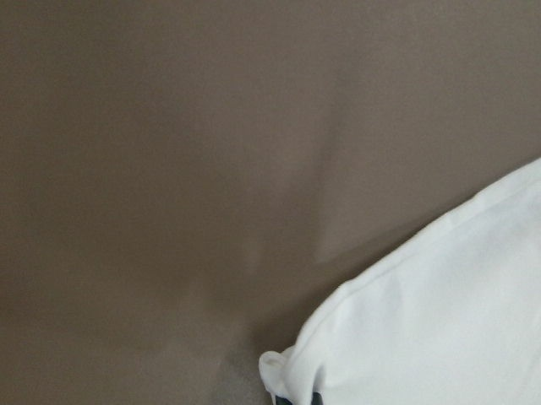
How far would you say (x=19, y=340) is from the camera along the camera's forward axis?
5.50 inches

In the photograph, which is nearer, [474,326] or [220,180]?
[220,180]

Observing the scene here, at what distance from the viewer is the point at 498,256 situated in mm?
177

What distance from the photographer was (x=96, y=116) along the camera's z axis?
13.6cm

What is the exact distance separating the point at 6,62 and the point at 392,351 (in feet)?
0.59

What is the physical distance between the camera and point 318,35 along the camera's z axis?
147mm

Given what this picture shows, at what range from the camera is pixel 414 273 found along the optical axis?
0.548 ft

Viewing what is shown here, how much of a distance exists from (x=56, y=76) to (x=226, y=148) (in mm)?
61

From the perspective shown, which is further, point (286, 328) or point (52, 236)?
point (286, 328)

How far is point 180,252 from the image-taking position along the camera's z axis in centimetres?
14.7

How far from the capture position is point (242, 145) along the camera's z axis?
0.15m

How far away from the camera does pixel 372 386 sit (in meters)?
0.17

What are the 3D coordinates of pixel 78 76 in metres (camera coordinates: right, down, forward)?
(-0.065, -0.044, 0.133)

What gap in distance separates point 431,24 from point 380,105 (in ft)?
0.12

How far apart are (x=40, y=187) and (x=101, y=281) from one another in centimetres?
3.9

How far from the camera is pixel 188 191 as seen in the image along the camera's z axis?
0.475ft

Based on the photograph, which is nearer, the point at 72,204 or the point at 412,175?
the point at 72,204

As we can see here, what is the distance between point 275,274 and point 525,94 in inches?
5.28

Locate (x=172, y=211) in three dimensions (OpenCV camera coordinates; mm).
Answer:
(-36, 2, 145)

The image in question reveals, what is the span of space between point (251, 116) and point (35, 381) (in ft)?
0.41

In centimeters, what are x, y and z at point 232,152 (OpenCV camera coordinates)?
(-1.4, -2.0, 14.6)
